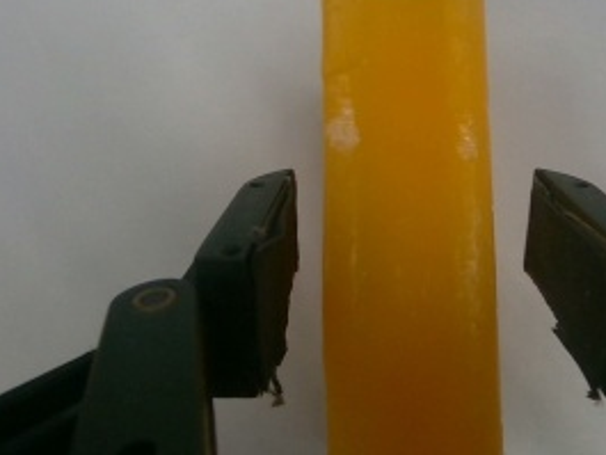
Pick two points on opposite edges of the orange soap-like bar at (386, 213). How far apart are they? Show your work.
True size ≈ 2.4 cm
Edge pixels: (326, 216), (491, 209)
Size in the image = √((491 − 326)² + (216 − 209)²) = 165 px
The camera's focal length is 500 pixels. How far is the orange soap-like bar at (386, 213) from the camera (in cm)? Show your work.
Distance from the camera = focal length × true size ÷ size in the image = 500 × 2.4 ÷ 165 = 7.3 cm
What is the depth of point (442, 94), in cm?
8.5
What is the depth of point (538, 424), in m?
0.141
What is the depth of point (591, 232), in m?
0.078
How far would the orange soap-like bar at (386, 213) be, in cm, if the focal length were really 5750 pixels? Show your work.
Distance from the camera = focal length × true size ÷ size in the image = 5750 × 2.4 ÷ 165 = 83.6 cm
